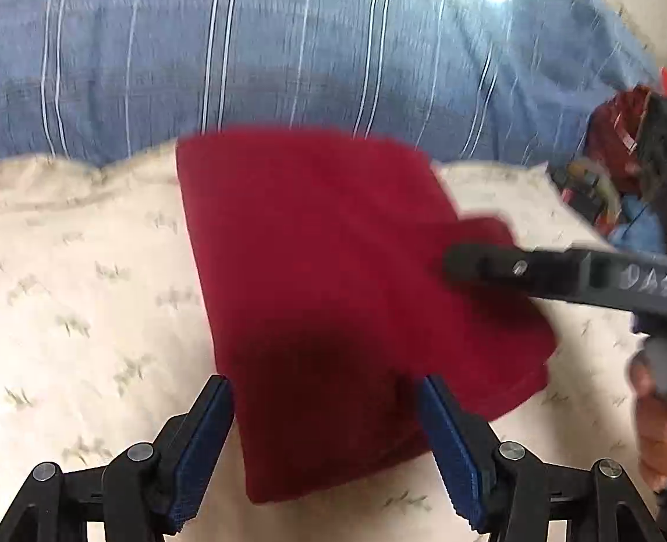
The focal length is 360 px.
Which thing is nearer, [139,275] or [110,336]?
[110,336]

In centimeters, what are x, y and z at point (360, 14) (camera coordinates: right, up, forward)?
(3.1, 27.3, 31.4)

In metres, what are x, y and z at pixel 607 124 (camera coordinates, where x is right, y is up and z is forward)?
(0.587, 0.319, 0.560)

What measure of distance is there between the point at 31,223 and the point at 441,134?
18.36 inches

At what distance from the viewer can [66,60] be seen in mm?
237

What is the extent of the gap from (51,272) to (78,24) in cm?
24.5

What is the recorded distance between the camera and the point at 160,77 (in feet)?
0.96

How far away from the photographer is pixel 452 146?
1.427 ft

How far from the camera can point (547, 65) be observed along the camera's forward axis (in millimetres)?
476

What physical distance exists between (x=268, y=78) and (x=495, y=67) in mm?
312

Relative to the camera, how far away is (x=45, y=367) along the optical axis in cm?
17.0

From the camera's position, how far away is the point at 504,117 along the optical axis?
46.6 cm

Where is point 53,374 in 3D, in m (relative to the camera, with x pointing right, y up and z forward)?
(-0.175, -0.063, 0.169)

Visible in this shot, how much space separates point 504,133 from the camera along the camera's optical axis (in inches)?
19.01

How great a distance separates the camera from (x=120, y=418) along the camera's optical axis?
0.17m

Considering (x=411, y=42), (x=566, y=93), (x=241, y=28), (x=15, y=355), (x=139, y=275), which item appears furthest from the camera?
(x=566, y=93)

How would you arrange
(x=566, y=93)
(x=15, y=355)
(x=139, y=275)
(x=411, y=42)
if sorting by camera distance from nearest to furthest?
(x=15, y=355) → (x=139, y=275) → (x=411, y=42) → (x=566, y=93)

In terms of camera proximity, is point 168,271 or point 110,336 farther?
point 168,271

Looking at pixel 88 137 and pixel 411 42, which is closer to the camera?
pixel 88 137

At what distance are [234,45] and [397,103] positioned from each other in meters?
0.19

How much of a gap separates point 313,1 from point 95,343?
1.192 ft

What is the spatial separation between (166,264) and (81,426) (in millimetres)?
134

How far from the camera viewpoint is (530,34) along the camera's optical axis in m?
0.43
